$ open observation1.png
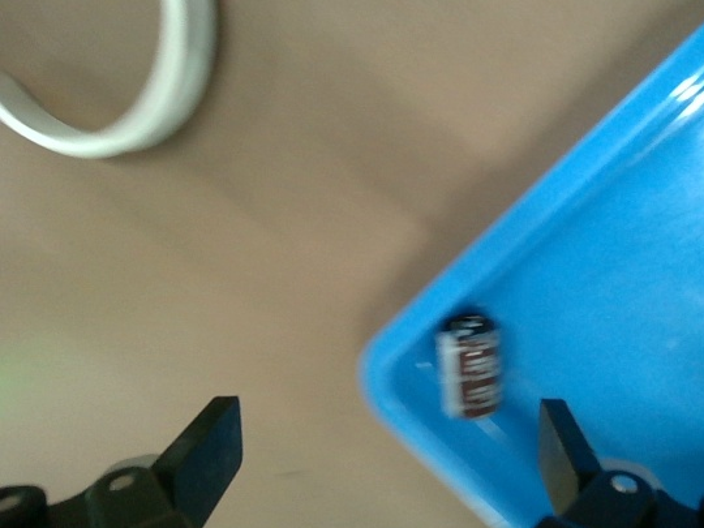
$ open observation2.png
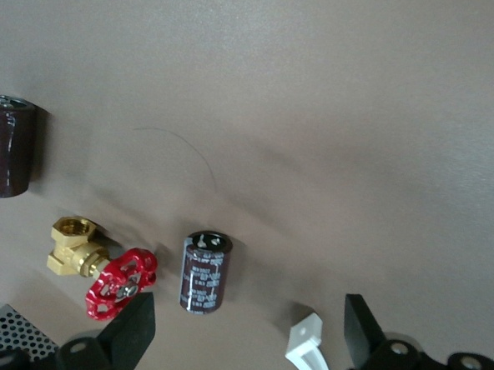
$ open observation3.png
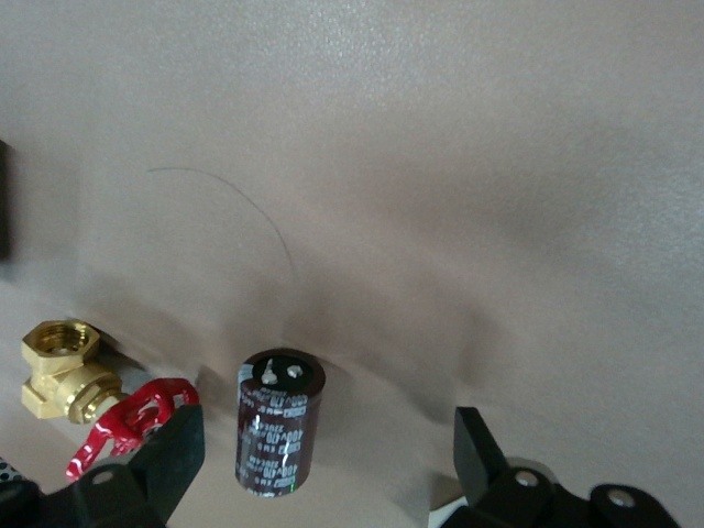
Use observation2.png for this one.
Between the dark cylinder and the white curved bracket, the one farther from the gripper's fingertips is the dark cylinder.
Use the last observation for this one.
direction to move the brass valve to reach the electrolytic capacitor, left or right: right
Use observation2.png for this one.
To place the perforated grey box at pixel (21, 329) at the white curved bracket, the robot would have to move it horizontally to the right in the image.
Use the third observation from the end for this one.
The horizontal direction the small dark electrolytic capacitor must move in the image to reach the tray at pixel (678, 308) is right.
